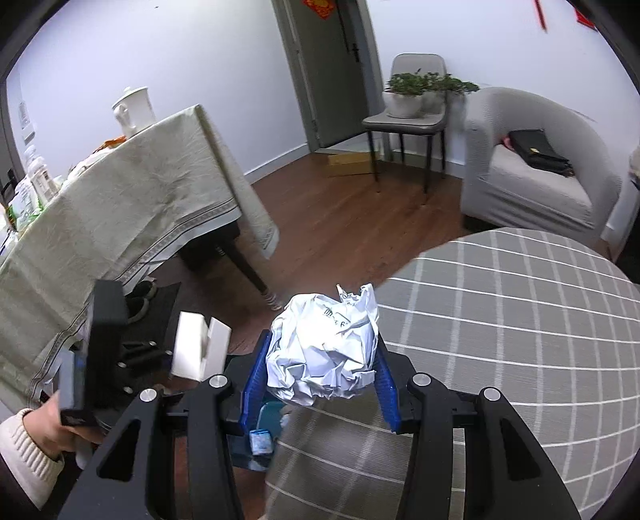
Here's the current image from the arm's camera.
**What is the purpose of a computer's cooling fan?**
It moves air to carry heat away from the computer's components.

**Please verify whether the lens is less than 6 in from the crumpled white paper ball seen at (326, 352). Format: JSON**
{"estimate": true}

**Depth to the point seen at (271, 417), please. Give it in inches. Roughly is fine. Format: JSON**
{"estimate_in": 24}

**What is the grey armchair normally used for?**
It is normally used for sitting.

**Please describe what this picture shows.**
A black gripper with blue pads holds a crumpled ball of white paper in a room with a wooden floor, cloth-covered tables, a grey armchair and a chair with potted plants on it.

